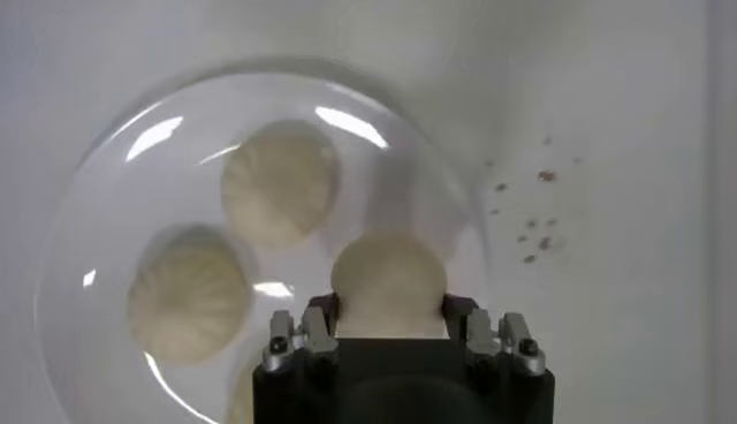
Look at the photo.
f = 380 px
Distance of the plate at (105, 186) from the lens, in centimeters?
29.7 centimetres.

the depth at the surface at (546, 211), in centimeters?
36.2 centimetres.

